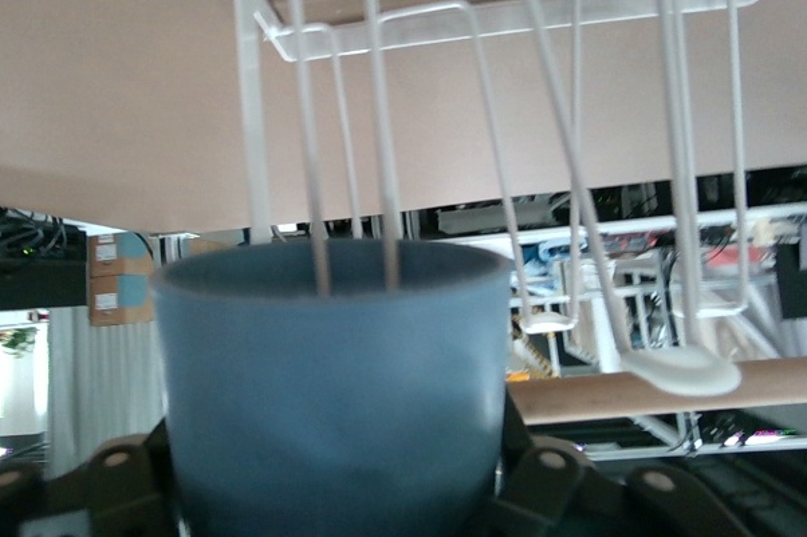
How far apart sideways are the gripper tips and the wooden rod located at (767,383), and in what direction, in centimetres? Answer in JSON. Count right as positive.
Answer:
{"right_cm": 12.7}
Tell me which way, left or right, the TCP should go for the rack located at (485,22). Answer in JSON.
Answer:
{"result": "right"}
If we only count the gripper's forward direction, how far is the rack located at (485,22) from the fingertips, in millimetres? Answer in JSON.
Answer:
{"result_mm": 109}
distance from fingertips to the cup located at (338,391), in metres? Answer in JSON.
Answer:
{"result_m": 0.085}
